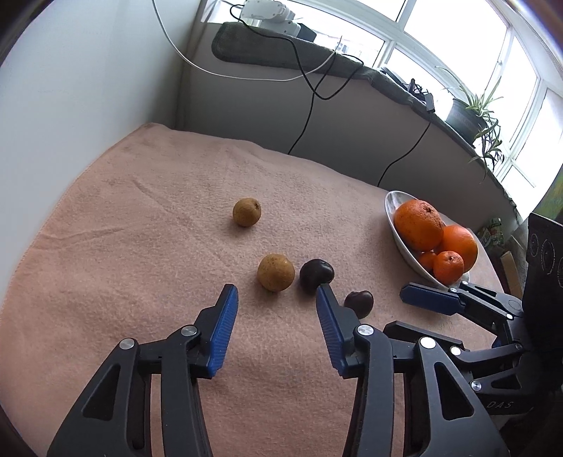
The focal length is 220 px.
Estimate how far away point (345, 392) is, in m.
0.115
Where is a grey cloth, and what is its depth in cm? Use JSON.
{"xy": [249, 50], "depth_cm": 28.8}
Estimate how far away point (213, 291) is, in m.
0.142
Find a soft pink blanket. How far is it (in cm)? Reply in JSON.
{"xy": [141, 245], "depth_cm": 14.5}
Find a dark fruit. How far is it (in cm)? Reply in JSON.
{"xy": [315, 272], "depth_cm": 16.2}
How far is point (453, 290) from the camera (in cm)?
13.3
